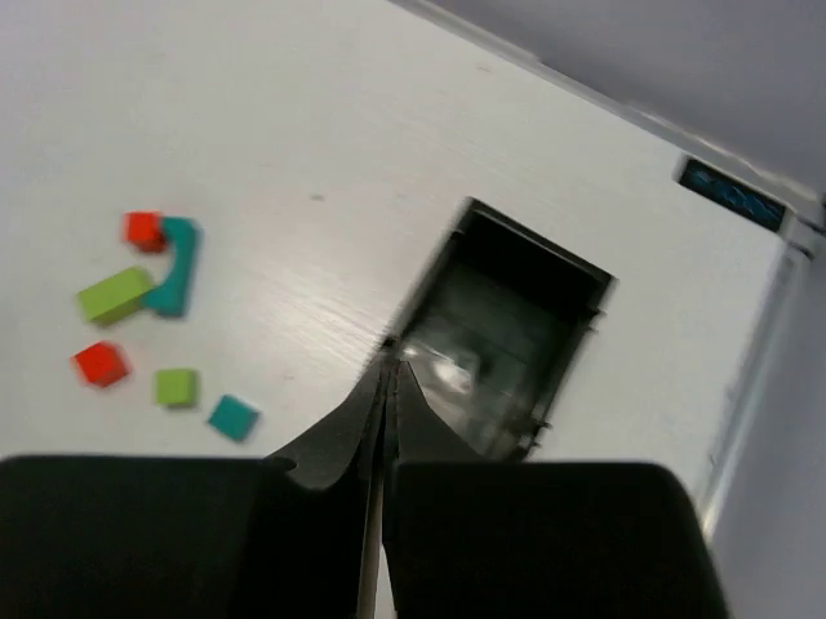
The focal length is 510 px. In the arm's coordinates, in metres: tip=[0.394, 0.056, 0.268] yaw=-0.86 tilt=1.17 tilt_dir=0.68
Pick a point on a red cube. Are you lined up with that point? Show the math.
Red cube: at (101, 364)
Spot straight below the gripper: (380, 430)
Error right in the picture ≈ -0.207 m
Error up in the picture ≈ 0.042 m
Picture right, in the arm's axes = (cos(yaw), sin(yaw)) = (cos(-0.86), sin(-0.86)) = (0.652, -0.758)
Picture up, in the arm's axes = (-sin(yaw), cos(yaw)) = (0.758, 0.652)
Move = error right × picture right + error up × picture up = -0.207 × (0.652, -0.758) + 0.042 × (0.758, 0.652) = (-0.103, 0.184) m
New position = tip + move = (0.394, 0.056) + (-0.103, 0.184) = (0.291, 0.240) m
Length of the move = √((-0.103)² + 0.184²) = 0.211 m
Lined up (within 0.02 m)? 0.211 ≥ 0.02, so no
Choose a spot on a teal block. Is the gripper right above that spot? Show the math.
Teal block: at (168, 299)
Spot straight below the gripper: (380, 430)
Error right in the picture ≈ -0.165 m
Error up in the picture ≈ 0.093 m
Picture right, in the arm's axes = (cos(yaw), sin(yaw)) = (cos(-0.86), sin(-0.86)) = (0.652, -0.758)
Picture up, in the arm's axes = (-sin(yaw), cos(yaw)) = (0.758, 0.652)
Move = error right × picture right + error up × picture up = -0.165 × (0.652, -0.758) + 0.093 × (0.758, 0.652) = (-0.037, 0.186) m
New position = tip + move = (0.394, 0.056) + (-0.037, 0.186) = (0.357, 0.242) m
Length of the move = √((-0.037)² + 0.186²) = 0.190 m
Lined up (within 0.02 m)? 0.190 ≥ 0.02, so no
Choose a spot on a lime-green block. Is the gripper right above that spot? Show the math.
Lime-green block: at (107, 302)
Spot straight below the gripper: (380, 430)
Error right in the picture ≈ -0.210 m
Error up in the picture ≈ 0.090 m
Picture right, in the arm's axes = (cos(yaw), sin(yaw)) = (cos(-0.86), sin(-0.86)) = (0.652, -0.758)
Picture up, in the arm's axes = (-sin(yaw), cos(yaw)) = (0.758, 0.652)
Move = error right × picture right + error up × picture up = -0.210 × (0.652, -0.758) + 0.090 × (0.758, 0.652) = (-0.069, 0.218) m
New position = tip + move = (0.394, 0.056) + (-0.069, 0.218) = (0.325, 0.274) m
Length of the move = √((-0.069)² + 0.218²) = 0.229 m
Lined up (within 0.02 m)? 0.229 ≥ 0.02, so no
